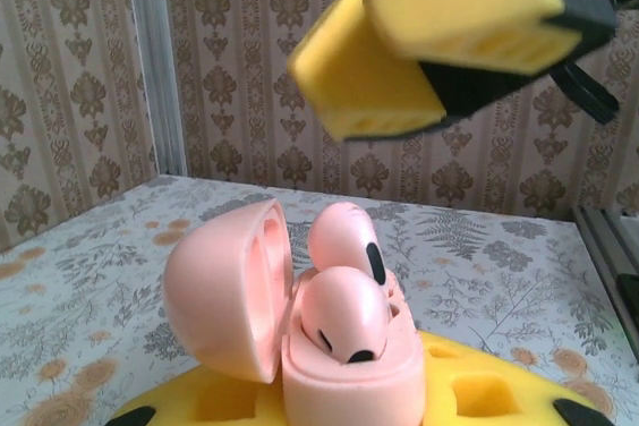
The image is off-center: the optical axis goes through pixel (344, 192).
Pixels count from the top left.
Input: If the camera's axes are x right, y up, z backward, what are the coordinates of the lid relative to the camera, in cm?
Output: [-1.5, -1.0, -5.7]
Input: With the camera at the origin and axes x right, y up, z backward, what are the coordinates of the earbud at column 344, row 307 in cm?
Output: [0.0, -1.5, -5.9]
